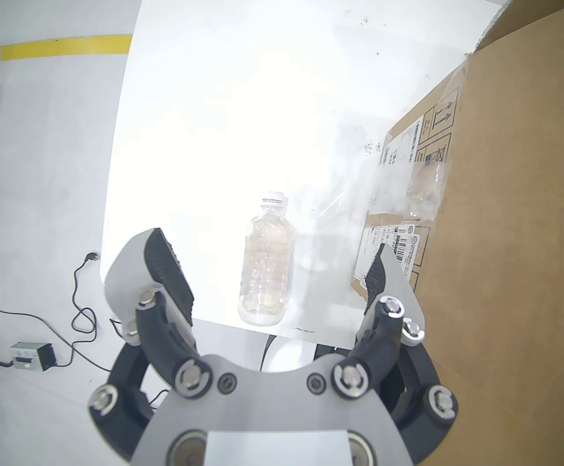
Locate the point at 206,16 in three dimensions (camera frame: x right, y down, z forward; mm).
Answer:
(-106, -343, 306)

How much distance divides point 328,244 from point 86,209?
1190mm

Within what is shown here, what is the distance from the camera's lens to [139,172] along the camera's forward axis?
335 mm

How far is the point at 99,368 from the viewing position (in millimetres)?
1029

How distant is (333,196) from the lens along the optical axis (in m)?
0.32

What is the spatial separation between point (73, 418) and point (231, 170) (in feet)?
5.77

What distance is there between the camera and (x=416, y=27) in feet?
0.94

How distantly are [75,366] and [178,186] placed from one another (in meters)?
1.40

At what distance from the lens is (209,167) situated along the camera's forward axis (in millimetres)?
326

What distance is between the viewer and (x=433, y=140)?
0.529 ft

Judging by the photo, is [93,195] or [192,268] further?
[93,195]

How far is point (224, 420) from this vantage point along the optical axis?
4.9cm

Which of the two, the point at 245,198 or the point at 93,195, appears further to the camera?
the point at 93,195

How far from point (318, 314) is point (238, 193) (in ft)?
0.75

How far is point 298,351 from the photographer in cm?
39.5

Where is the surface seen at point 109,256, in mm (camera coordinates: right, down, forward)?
(-281, 35, 349)
